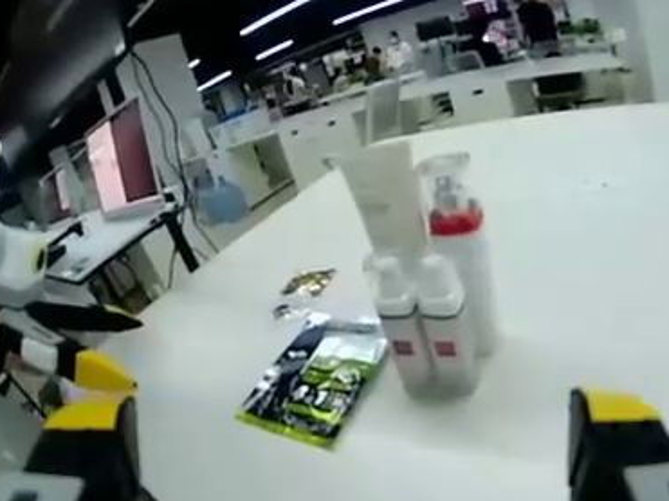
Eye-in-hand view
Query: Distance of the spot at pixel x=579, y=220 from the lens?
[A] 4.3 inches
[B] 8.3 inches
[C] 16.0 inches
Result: C
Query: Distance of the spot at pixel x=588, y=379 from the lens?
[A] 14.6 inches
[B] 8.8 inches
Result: B
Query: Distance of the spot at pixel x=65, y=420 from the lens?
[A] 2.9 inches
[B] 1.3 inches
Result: A
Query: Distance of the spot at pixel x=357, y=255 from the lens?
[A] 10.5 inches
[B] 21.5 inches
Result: B
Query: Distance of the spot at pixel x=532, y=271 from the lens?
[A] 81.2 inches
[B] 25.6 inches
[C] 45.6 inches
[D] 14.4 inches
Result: D
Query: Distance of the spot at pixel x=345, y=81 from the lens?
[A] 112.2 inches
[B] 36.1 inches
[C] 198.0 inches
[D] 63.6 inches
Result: C
